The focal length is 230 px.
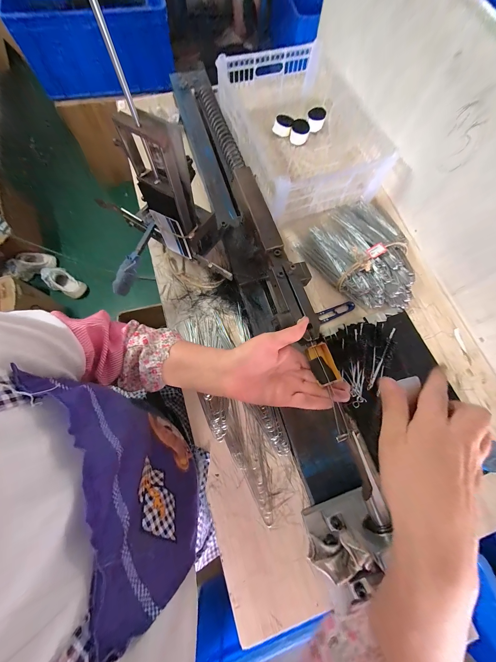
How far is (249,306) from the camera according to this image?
0.45 m

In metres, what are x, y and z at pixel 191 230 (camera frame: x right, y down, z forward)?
(-0.091, -0.164, 0.369)

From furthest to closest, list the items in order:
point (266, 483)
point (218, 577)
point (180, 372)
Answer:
1. point (218, 577)
2. point (266, 483)
3. point (180, 372)

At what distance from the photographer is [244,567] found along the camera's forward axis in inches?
13.99

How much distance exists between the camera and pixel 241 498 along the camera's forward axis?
0.38 meters

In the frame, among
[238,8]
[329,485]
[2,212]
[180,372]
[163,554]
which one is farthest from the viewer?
[238,8]

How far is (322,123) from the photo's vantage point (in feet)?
1.94

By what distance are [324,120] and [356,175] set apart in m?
0.24

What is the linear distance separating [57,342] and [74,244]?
1259 mm

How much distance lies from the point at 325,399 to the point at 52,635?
269 millimetres

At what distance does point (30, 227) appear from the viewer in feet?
3.74

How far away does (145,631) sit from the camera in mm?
157

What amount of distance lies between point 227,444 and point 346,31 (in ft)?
2.99

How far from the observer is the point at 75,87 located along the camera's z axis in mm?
980

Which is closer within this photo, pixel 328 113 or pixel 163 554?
pixel 163 554

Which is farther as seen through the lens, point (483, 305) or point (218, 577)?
point (218, 577)

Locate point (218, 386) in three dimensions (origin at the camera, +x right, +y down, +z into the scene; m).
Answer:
(-0.036, 0.068, 0.280)

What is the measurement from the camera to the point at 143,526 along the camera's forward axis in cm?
20.3

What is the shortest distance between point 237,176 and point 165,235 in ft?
0.51

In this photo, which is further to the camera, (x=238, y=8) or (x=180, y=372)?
(x=238, y=8)

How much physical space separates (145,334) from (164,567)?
24.1cm

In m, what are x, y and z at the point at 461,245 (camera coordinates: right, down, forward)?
(0.427, -0.171, 0.454)

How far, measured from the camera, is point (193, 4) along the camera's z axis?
1.61m
